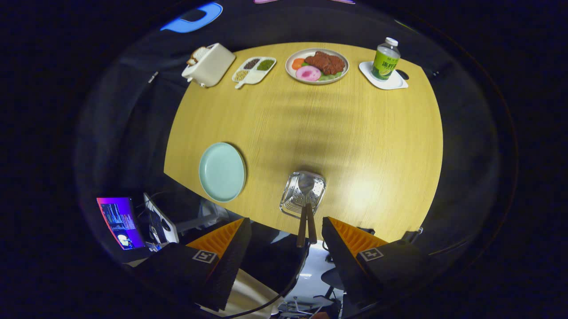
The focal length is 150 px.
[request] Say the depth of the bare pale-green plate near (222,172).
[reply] Roughly 45.1 cm from the viewpoint.
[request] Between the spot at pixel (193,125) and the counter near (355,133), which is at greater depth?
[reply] That would be the spot at pixel (193,125).
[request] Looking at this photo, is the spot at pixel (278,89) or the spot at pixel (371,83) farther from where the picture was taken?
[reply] The spot at pixel (278,89) is more distant.
